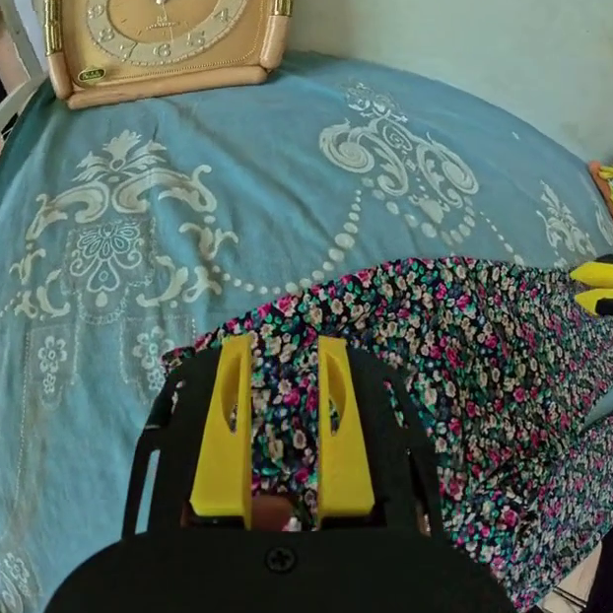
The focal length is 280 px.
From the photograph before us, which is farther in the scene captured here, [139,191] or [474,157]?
[474,157]

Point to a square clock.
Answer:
[165,2]

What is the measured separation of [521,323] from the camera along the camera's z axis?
34.1 centimetres

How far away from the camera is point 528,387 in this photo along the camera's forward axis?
302mm

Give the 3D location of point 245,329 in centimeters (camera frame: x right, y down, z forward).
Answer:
(-5.8, 2.2, 26.3)

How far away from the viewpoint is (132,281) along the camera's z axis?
0.272m

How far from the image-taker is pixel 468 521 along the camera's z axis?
21.7cm

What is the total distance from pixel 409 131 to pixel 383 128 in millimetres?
55

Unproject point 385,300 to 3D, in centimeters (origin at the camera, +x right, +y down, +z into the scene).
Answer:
(8.7, -0.8, 30.2)

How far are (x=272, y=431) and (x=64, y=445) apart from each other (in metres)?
0.231

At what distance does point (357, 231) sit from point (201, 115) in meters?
0.320

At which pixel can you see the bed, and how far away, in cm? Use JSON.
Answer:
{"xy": [129, 194], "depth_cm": 31.1}

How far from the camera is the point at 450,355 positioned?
30.0cm

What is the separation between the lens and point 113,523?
179mm

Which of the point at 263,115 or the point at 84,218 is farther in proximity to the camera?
the point at 263,115

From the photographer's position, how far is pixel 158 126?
0.363 meters

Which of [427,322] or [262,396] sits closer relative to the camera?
[262,396]

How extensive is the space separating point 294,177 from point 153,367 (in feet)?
0.955

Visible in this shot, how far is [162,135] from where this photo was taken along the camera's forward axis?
35.6 centimetres
